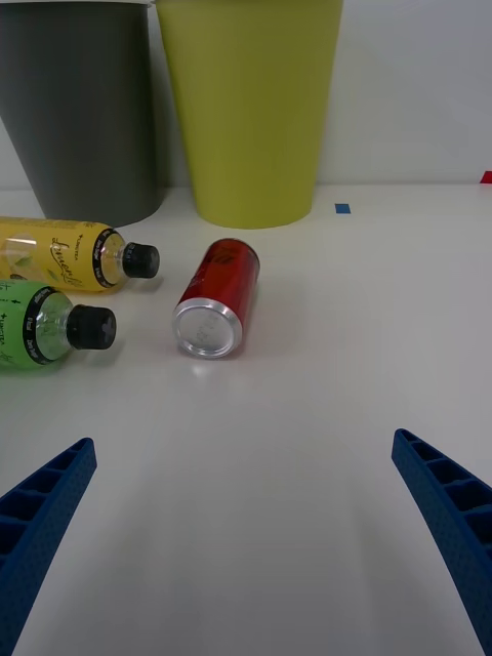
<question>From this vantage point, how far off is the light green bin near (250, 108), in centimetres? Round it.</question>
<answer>41 centimetres</answer>
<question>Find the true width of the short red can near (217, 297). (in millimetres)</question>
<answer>50 millimetres</answer>
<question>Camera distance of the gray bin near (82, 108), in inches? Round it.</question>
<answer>17 inches</answer>
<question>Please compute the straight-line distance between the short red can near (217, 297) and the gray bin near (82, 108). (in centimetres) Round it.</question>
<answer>30 centimetres</answer>
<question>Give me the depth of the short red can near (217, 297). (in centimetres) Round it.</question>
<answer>28 centimetres</answer>
